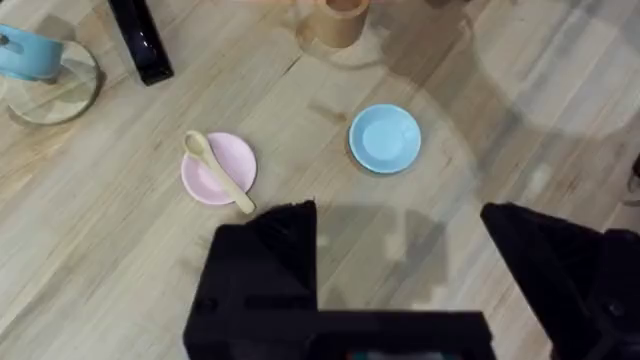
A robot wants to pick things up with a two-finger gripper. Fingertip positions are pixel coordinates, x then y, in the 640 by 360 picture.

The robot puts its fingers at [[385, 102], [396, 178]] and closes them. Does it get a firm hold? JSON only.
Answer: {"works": true}

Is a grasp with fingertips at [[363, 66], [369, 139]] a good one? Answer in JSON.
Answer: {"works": false, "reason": "slips"}

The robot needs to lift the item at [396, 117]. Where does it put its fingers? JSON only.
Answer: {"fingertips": [[350, 117], [416, 164]]}

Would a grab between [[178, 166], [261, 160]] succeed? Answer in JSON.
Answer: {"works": true}

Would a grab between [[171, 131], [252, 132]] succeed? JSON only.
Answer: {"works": false, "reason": "slips"}

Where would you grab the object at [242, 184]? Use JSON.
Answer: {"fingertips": [[194, 203], [250, 141]]}

